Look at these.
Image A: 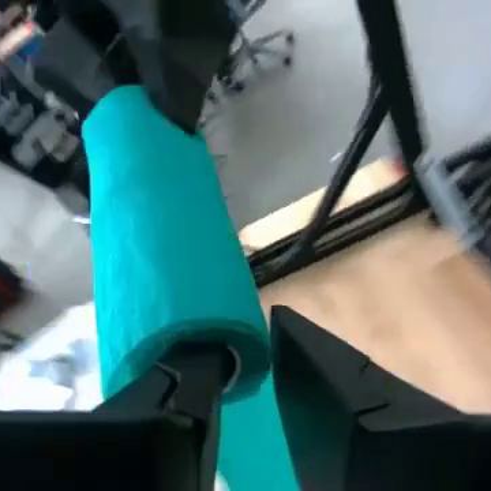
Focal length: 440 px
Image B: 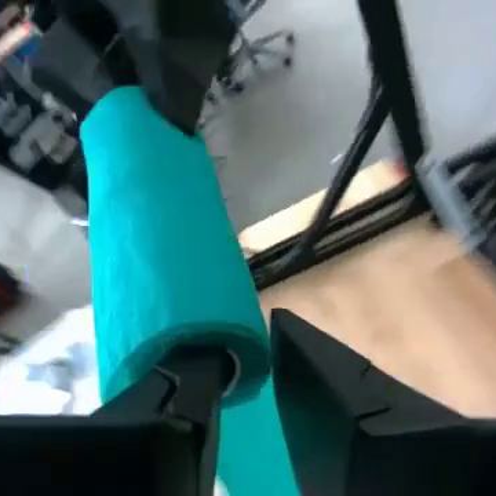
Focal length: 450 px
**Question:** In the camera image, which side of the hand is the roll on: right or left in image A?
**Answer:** left

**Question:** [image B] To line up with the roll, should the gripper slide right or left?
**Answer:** left

